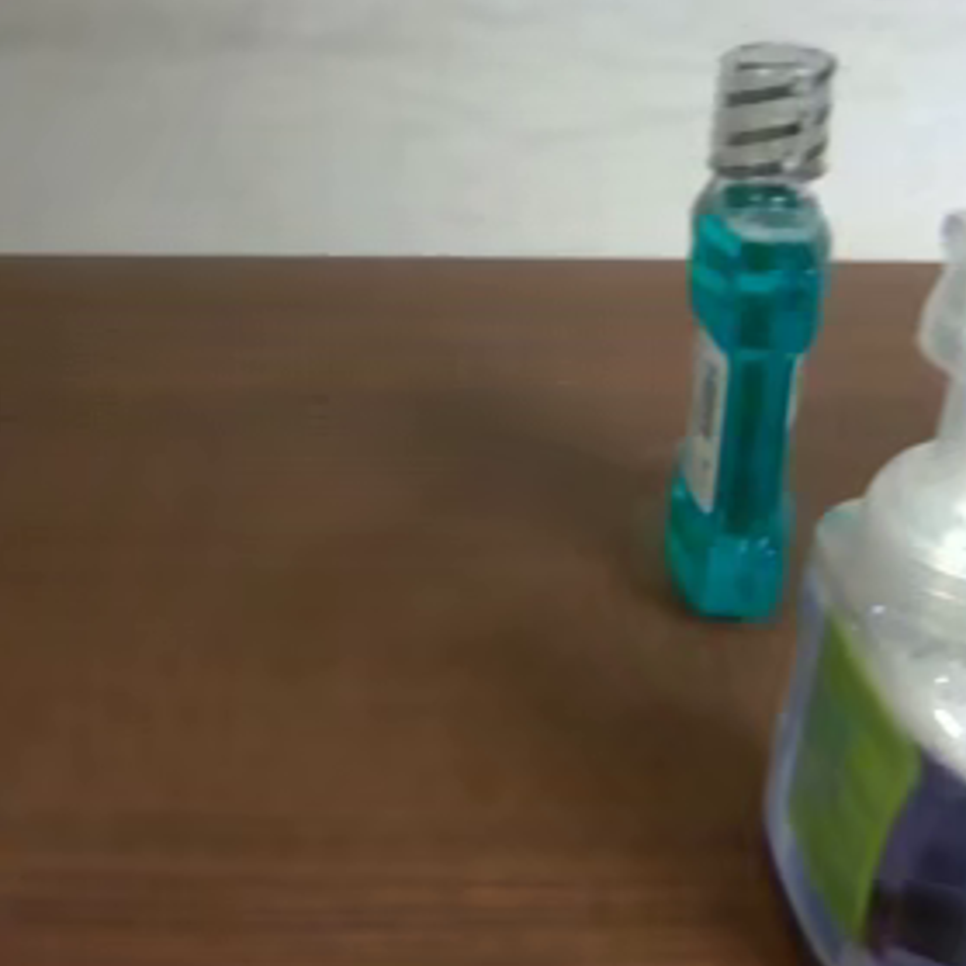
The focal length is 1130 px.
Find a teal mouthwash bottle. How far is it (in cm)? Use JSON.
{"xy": [759, 223], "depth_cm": 31.2}
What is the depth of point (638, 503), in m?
0.42
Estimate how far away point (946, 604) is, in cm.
19.7
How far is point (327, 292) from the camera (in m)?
0.58
